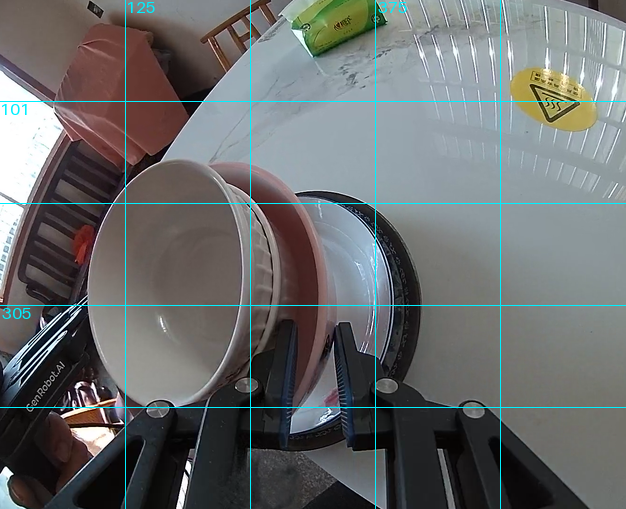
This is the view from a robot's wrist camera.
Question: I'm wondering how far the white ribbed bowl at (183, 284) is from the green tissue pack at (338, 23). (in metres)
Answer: 0.418 m

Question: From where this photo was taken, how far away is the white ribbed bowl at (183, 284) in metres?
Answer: 0.159 m

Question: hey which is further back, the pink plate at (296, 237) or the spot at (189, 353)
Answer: The spot at (189, 353)

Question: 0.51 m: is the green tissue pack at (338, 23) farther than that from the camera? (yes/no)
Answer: No

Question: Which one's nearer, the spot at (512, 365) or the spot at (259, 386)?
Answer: The spot at (259, 386)

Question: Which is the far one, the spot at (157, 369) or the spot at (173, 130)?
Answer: The spot at (173, 130)

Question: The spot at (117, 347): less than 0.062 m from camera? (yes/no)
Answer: No

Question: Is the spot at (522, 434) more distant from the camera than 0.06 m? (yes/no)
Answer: Yes

